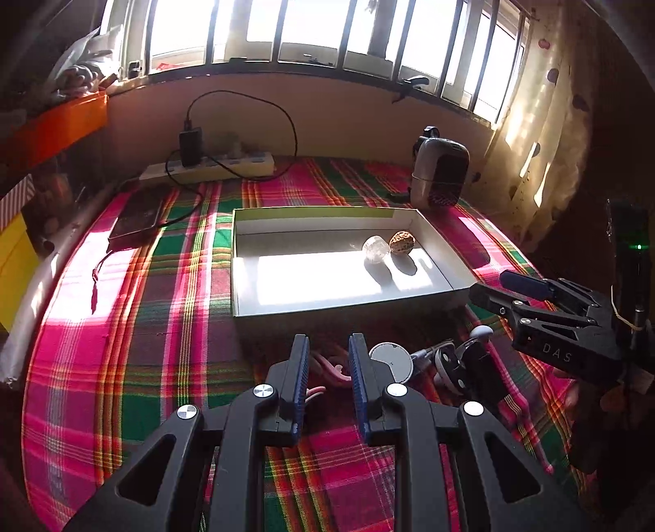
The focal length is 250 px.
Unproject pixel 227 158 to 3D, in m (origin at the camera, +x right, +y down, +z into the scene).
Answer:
(-0.186, -0.222, 0.407)

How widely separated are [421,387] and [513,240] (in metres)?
0.85

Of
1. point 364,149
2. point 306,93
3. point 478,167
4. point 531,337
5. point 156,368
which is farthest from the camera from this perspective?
point 478,167

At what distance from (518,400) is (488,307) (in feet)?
0.40

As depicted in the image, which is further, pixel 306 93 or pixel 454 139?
pixel 454 139

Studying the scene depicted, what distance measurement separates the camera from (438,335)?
0.741 feet

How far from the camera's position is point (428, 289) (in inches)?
10.61

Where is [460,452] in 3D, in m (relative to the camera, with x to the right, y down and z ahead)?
(0.040, 0.052, 0.054)

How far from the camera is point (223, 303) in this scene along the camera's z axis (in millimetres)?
216

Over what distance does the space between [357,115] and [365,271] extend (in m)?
0.43

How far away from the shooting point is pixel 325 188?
0.42m

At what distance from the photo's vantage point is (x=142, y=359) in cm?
15.9

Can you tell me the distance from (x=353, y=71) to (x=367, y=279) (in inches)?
18.80

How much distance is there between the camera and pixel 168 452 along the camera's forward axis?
49 millimetres

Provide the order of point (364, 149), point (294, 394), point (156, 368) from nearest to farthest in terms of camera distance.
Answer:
point (294, 394) → point (156, 368) → point (364, 149)

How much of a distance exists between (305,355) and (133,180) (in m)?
0.50

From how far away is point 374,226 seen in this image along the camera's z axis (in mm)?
331

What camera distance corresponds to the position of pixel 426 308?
0.23 m

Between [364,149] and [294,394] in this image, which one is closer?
[294,394]

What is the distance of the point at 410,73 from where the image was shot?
1.499 ft

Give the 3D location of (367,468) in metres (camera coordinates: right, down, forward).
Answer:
(0.027, 0.129, 0.134)

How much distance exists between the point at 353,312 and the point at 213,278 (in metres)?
0.14

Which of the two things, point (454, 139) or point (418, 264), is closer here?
point (418, 264)
